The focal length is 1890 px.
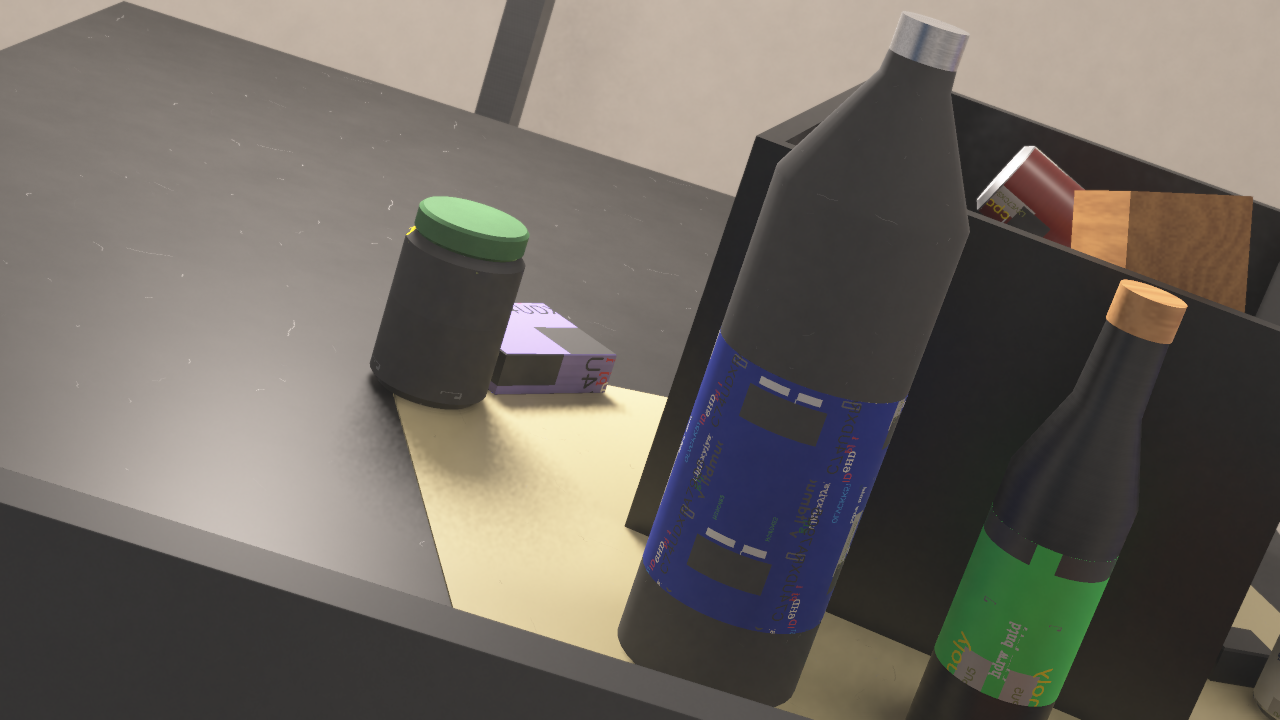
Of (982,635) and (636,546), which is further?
(636,546)

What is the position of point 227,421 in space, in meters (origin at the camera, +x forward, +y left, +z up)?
(0.972, 0.212, -0.032)

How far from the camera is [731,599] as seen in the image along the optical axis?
0.830m

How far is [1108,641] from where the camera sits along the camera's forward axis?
3.074 ft

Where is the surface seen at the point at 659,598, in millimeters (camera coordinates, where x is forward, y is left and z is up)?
(848, -9, -107)

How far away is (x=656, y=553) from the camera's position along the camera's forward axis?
2.798ft

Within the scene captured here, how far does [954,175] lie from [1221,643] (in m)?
0.293

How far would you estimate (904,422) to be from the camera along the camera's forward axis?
3.090 feet

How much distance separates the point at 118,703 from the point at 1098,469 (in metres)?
0.449

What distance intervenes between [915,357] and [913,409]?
129 mm

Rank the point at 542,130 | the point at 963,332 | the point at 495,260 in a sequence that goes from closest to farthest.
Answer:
the point at 963,332 < the point at 495,260 < the point at 542,130

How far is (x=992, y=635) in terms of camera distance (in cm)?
84.2

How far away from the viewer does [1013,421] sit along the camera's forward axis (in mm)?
926

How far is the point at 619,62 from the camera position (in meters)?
4.061

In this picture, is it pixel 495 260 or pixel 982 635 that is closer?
pixel 982 635

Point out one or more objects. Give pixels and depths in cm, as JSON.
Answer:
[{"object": "bottle", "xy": [1053, 531], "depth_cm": 82.2}]

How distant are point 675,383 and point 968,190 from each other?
0.403 meters

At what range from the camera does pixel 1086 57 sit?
424.1 cm
